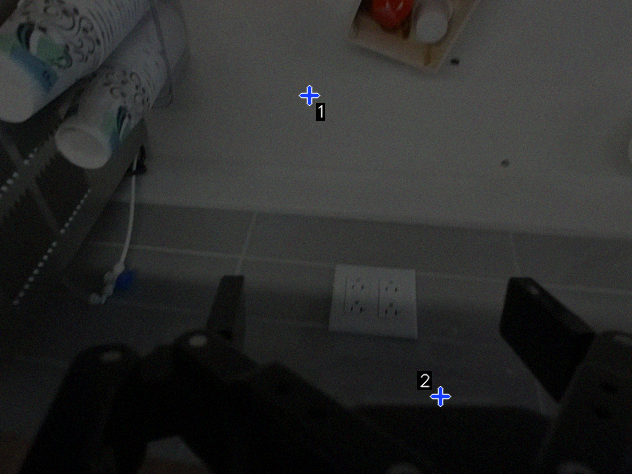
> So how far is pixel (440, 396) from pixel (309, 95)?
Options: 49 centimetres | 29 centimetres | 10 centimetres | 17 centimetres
49 centimetres
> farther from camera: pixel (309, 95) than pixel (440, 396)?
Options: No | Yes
Yes
